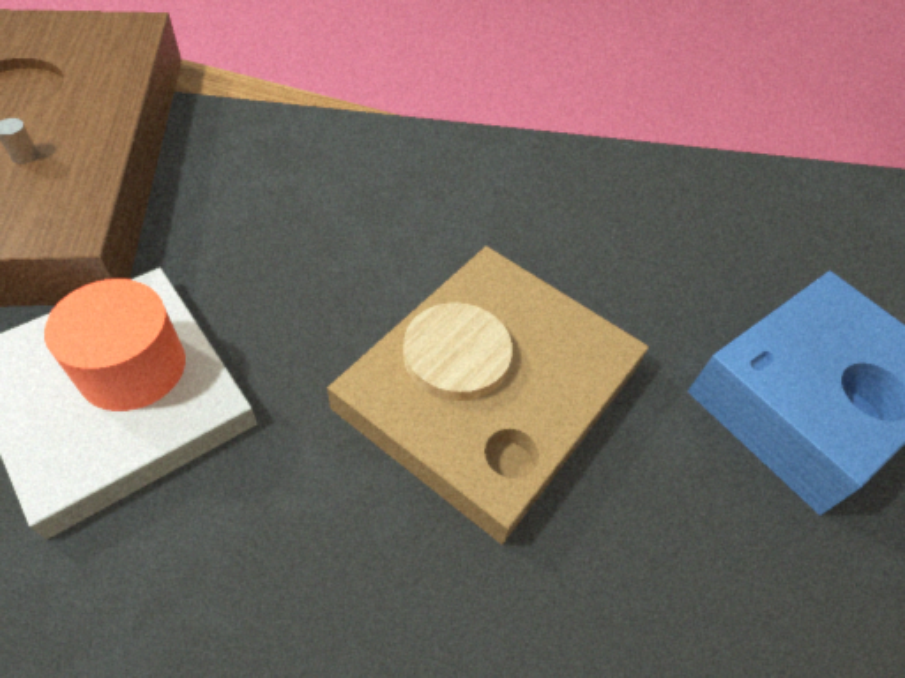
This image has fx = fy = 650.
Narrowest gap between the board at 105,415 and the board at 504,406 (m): 0.03
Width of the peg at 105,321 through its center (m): 0.04
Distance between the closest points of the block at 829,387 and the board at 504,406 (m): 0.02
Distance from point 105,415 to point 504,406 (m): 0.14
